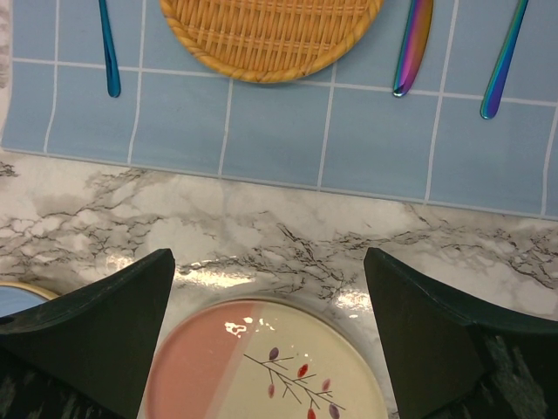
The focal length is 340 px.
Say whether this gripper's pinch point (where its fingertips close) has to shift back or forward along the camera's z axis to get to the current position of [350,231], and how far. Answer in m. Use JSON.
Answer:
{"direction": "forward", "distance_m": 0.131}

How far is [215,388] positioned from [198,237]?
131 millimetres

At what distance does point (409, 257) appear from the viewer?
27.6 centimetres

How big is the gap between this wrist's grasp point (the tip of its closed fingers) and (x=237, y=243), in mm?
151

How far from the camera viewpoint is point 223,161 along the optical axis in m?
0.287

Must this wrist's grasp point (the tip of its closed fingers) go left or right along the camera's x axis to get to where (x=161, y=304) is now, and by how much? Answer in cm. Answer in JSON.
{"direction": "left", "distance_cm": 4.1}

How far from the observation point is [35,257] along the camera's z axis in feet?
1.085

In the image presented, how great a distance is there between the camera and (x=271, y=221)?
290mm

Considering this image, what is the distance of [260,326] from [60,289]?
0.671ft

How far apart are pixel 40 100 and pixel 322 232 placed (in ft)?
0.920

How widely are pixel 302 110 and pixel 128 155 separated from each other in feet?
0.513

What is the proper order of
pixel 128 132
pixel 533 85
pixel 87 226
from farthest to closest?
pixel 87 226, pixel 128 132, pixel 533 85

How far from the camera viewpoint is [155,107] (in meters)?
0.292

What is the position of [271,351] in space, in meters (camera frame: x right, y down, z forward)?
(-0.008, 0.116, 0.284)

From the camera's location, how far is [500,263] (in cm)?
26.5

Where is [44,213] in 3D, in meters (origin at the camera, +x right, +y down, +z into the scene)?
(-0.226, 0.002, 0.324)

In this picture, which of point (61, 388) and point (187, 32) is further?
point (187, 32)

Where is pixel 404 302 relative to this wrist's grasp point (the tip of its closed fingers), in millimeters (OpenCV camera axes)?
(42, 7, -49)

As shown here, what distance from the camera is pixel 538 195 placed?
252 mm

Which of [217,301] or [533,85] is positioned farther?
[217,301]

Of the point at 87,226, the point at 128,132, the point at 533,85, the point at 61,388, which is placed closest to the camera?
the point at 61,388

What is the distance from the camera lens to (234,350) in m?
0.289

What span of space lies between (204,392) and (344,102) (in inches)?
10.72

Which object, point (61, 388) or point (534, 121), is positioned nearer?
point (61, 388)

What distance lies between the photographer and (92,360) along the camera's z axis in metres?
0.087

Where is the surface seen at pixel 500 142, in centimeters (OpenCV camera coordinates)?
(16.3, -5.1, 25.3)

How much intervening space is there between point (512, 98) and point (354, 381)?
247 millimetres
